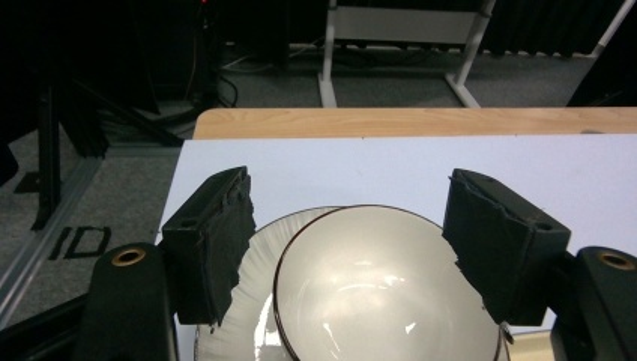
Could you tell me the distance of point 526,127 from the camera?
0.463m

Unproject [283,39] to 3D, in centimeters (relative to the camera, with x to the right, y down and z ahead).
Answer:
(-17.0, -67.5, 155.9)

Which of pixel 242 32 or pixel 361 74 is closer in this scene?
pixel 242 32

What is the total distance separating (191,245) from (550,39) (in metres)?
2.634

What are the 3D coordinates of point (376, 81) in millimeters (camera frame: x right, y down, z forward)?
(314, -539, 1778)

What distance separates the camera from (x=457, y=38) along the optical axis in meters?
1.654

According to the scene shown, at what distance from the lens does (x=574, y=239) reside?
0.291 metres

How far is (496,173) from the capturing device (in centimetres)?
35.1

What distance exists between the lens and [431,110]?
473 mm

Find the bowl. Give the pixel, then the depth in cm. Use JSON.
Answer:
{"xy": [376, 286], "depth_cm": 23.9}

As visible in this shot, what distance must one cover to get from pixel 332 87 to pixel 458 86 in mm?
678

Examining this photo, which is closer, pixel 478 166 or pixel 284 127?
pixel 478 166

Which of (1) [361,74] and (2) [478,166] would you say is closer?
(2) [478,166]

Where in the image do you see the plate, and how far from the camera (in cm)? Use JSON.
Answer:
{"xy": [256, 286], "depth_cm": 22.8}

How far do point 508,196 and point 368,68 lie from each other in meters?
1.940

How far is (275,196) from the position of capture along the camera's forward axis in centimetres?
30.5

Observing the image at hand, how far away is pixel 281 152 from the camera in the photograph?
350 mm

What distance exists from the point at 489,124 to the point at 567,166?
0.119 metres

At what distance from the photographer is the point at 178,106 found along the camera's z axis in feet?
4.723
